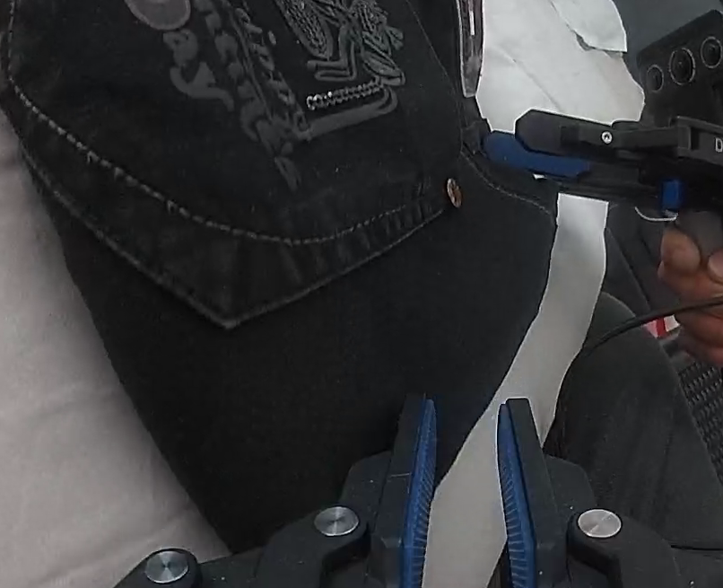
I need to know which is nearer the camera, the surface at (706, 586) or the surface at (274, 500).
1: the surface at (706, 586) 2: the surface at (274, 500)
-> 1
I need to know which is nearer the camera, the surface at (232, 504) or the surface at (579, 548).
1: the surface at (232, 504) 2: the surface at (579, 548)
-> 2
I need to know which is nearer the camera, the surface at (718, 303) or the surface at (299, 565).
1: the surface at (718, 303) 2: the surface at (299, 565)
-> 2
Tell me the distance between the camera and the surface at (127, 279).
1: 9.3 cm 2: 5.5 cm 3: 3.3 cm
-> 1
